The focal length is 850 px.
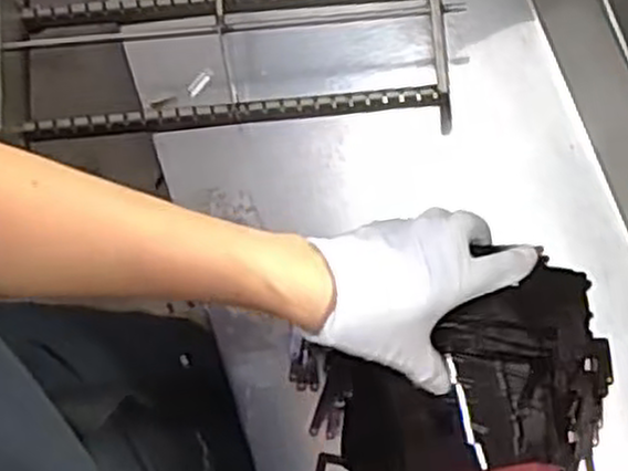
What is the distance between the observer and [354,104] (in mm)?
622

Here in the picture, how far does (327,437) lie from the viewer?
58.6 centimetres

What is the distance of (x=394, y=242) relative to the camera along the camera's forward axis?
52.0cm

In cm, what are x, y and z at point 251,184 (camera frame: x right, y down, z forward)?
(-4.2, -3.8, 62.7)

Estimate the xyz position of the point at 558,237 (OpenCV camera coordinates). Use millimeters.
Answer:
(177, 2, 590)

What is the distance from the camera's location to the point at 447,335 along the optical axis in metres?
0.537

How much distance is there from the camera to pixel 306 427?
588 mm

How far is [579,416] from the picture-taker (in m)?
0.542

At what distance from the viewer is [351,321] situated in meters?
0.488

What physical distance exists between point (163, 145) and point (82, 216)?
21.2 cm

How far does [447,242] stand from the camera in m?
0.526

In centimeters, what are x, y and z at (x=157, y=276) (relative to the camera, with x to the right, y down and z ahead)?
(-7.8, 2.1, 46.1)

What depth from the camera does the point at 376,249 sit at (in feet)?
1.693
